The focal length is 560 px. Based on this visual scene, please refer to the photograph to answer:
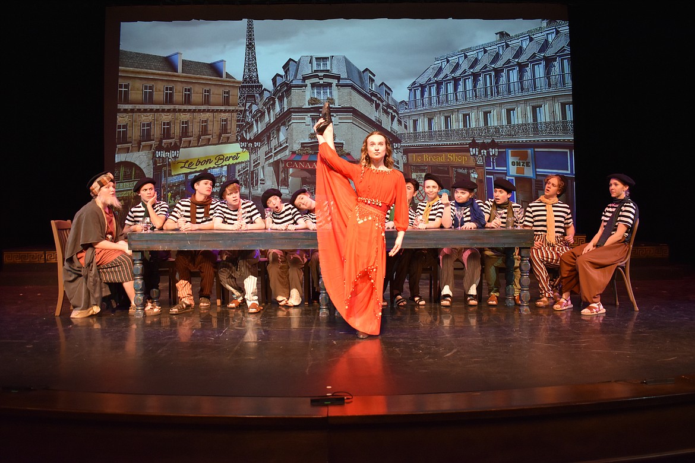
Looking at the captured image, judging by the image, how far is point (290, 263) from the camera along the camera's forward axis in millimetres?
5102

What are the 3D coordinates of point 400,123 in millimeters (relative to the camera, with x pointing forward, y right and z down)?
(8438, 798, -1645)

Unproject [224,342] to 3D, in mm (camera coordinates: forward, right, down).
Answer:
(3920, -865, 785)

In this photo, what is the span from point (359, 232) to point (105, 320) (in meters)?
2.34

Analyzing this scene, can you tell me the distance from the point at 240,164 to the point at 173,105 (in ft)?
4.22

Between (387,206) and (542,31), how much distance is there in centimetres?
523

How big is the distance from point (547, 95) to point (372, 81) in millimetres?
2546

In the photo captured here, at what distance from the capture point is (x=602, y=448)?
2650 millimetres

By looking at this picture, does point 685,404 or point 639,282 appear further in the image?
point 639,282

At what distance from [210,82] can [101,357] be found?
5541 millimetres

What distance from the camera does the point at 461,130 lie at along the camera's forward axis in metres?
8.51

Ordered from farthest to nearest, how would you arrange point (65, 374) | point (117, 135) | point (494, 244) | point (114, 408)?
point (117, 135) → point (494, 244) → point (65, 374) → point (114, 408)

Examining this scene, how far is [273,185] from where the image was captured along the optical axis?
8.49m

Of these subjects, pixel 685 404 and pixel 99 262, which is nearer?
pixel 685 404

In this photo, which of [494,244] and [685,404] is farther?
[494,244]

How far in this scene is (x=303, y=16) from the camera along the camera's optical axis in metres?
7.72

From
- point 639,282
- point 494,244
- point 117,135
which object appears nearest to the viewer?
point 494,244

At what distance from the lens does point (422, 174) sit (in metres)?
8.60

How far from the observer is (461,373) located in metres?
3.18

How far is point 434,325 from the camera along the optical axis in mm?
4387

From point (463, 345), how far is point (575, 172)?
5.27 meters

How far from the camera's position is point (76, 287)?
15.9 feet

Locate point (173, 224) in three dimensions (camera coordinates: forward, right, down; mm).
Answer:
(5102, -1599, -68)
